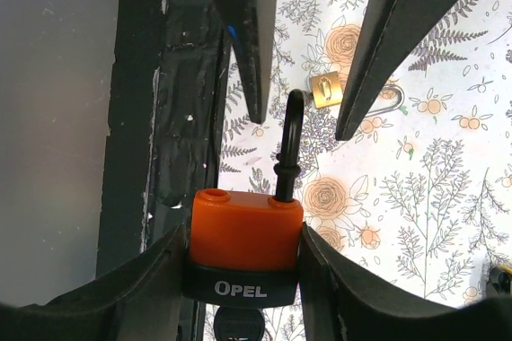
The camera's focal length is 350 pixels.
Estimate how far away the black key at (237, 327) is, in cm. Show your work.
True size ≈ 2.2 cm
Edge pixels: (213, 326), (265, 330)
Size in pixels = √((265 − 213)² + (330 − 326)²) = 52 px
Depth = focal length × true size ÷ size in pixels = 350 × 2.2 ÷ 52 = 14.8 cm
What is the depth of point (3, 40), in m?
0.419
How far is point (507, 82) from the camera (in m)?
0.304
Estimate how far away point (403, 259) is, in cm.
32.3
